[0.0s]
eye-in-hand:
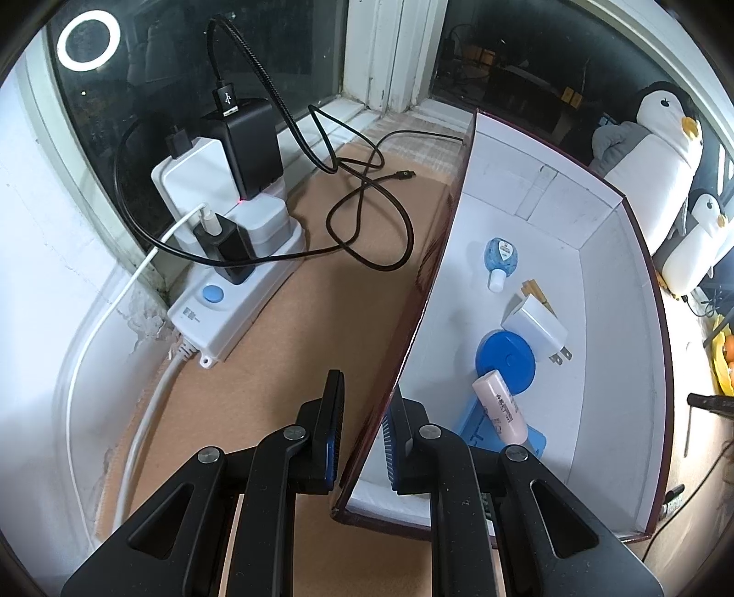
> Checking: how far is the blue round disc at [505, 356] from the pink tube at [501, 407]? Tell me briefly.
About 4.5 centimeters.
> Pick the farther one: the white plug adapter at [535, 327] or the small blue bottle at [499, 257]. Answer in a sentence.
It would be the small blue bottle.
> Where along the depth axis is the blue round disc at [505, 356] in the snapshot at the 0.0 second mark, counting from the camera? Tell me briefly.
Around 18.8 centimeters.
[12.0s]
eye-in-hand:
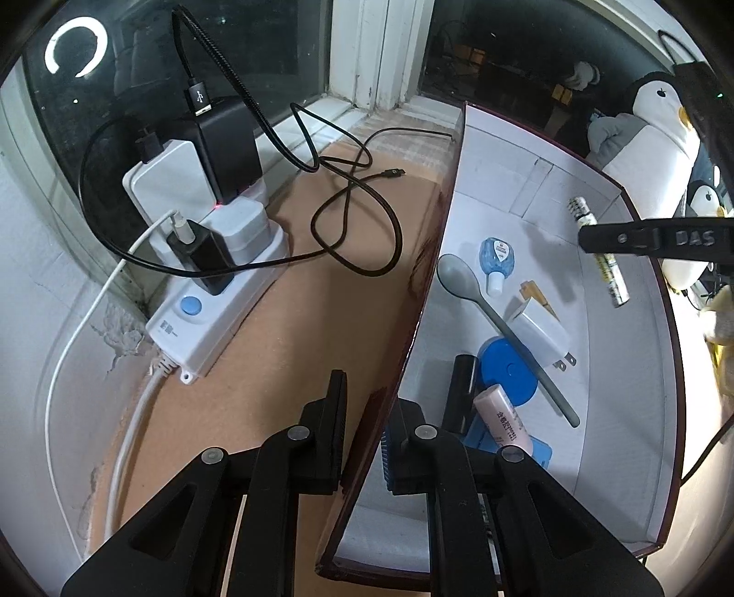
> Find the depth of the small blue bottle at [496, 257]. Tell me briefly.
21.3 centimeters, roughly.
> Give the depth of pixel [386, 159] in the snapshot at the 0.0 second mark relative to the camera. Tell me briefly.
Looks like 31.3 centimeters.
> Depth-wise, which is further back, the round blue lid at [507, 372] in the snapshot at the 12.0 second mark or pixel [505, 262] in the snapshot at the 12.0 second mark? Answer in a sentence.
I'd go with pixel [505, 262] in the snapshot at the 12.0 second mark.
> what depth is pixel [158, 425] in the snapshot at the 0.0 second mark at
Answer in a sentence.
I'd estimate 15.5 centimeters.
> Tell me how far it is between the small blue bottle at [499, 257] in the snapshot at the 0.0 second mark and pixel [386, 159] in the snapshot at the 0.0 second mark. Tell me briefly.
Around 18.5 centimeters.
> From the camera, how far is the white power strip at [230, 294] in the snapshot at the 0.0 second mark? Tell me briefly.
18.2 centimeters or so.
